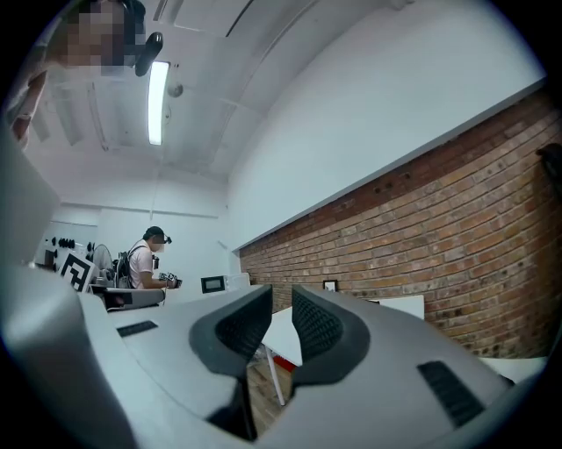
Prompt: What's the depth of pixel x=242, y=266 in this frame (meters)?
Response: Close to 2.18 m.

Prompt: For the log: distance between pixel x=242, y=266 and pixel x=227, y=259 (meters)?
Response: I get 0.34 m.

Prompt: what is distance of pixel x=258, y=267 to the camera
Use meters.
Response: It's about 1.73 m away.

